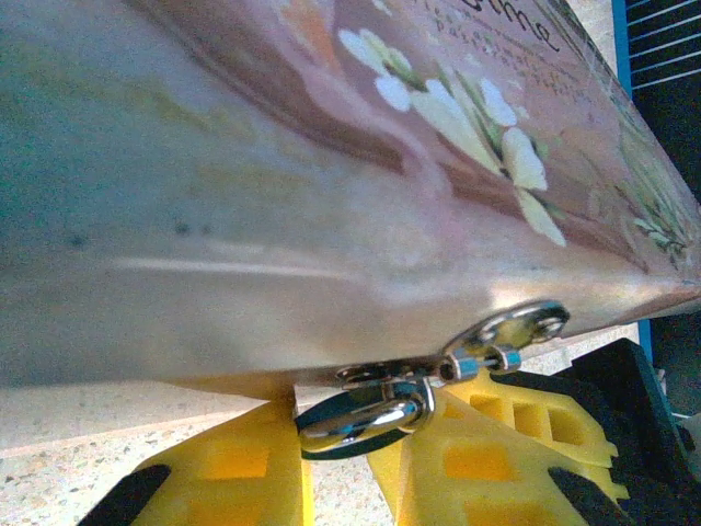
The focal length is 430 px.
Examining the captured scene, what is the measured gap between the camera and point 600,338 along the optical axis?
0.443 m

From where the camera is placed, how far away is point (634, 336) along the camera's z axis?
1.703 feet

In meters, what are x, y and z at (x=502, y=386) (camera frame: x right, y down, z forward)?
(0.046, 0.037, 0.128)

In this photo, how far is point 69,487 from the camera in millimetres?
150

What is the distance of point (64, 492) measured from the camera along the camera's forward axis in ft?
0.490

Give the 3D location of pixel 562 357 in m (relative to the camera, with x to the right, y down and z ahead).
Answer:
(0.194, 0.087, 0.387)

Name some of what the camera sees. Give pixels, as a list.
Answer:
- hasp [515,327]
- tin [329,164]

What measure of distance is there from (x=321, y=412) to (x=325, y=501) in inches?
7.05

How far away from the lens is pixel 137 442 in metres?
0.164

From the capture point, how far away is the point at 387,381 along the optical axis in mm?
71

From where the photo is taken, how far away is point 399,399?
0.226 feet

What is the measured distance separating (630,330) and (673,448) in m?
0.439

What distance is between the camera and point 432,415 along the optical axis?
0.231 feet

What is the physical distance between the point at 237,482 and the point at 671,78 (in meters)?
0.631

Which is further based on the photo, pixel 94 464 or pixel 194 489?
pixel 94 464

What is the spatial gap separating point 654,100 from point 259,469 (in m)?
0.624

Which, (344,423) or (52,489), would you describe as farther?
(52,489)

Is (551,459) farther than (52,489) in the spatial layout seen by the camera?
No
